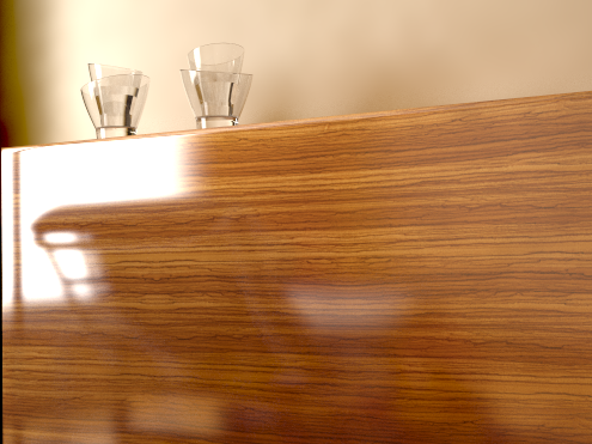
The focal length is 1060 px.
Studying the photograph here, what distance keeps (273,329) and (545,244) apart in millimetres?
528

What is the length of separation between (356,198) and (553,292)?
1.24 feet

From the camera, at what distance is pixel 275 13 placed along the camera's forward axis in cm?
247

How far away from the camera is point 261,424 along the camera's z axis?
1.96 metres

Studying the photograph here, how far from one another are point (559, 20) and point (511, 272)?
67cm

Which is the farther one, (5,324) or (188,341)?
(5,324)

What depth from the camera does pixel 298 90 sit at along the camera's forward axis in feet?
8.01

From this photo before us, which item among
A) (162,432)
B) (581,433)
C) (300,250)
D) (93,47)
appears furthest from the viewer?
(93,47)

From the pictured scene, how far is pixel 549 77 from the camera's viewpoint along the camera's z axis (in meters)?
2.16

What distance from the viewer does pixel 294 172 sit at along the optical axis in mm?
1939

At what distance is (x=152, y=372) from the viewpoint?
2.08m

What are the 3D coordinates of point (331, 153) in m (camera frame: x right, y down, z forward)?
(0.06, -0.12, 1.90)

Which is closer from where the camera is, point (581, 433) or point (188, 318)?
point (581, 433)

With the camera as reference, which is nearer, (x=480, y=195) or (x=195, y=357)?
(x=480, y=195)

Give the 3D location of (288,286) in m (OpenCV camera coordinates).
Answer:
(-0.01, 0.12, 1.94)

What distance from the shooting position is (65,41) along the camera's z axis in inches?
109

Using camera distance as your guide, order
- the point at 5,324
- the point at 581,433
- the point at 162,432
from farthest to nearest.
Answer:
the point at 5,324, the point at 162,432, the point at 581,433

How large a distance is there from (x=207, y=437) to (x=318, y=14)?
39.1 inches

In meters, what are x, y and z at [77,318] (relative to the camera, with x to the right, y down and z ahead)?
(-0.45, 0.20, 2.17)

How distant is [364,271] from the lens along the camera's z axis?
1871mm

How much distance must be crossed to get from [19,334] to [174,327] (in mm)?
402

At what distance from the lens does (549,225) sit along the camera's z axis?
1.72 meters

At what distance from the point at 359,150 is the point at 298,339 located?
0.36m
